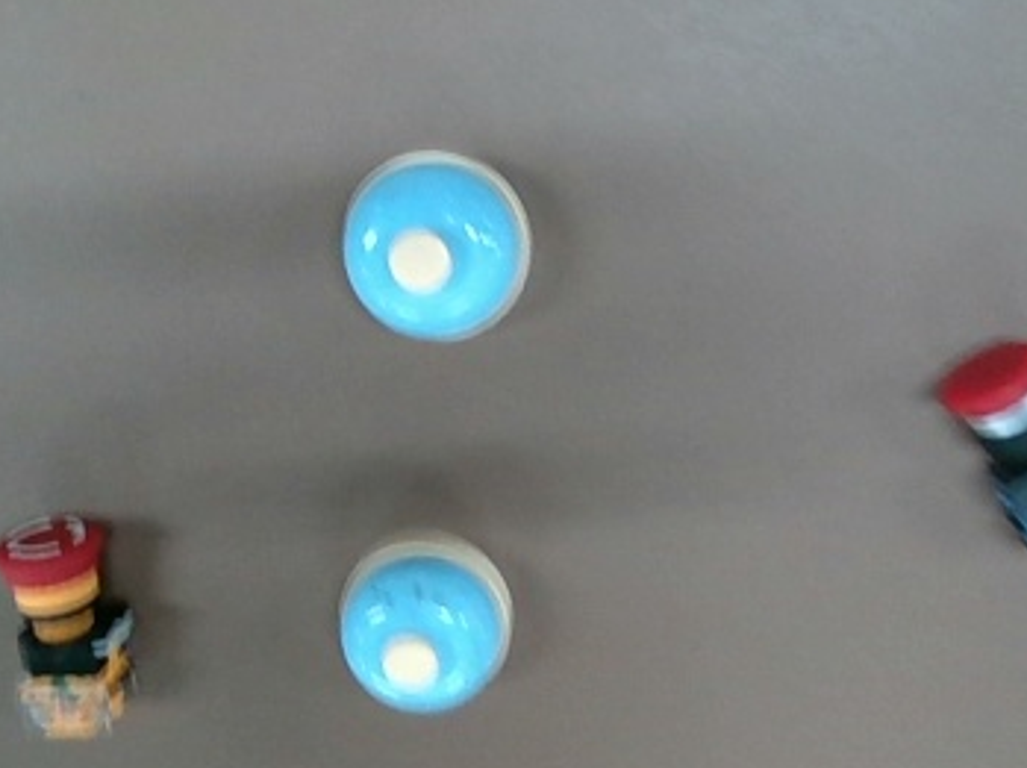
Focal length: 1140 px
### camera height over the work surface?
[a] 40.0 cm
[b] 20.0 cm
a

